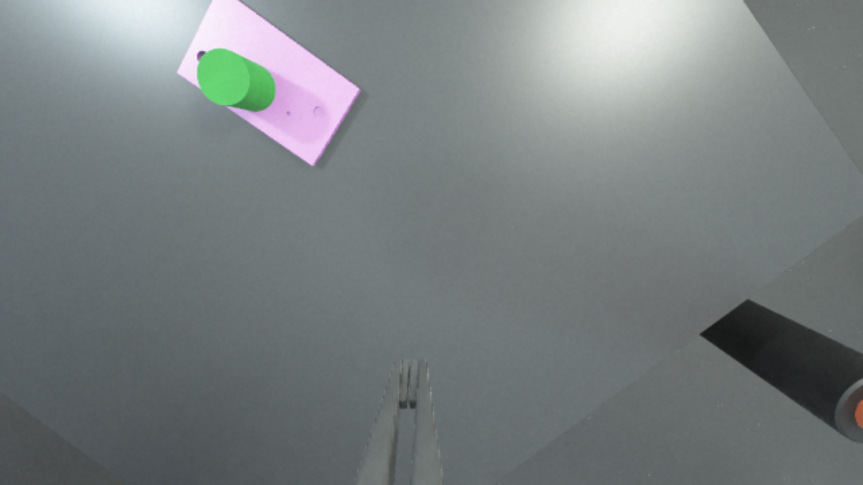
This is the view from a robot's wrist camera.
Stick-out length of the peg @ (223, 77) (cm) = 4.9
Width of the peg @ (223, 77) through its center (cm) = 4.3
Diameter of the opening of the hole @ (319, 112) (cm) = 1.1
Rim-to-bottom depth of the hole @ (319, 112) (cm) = 0.4
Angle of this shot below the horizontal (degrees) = 76
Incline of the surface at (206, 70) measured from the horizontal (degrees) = 0
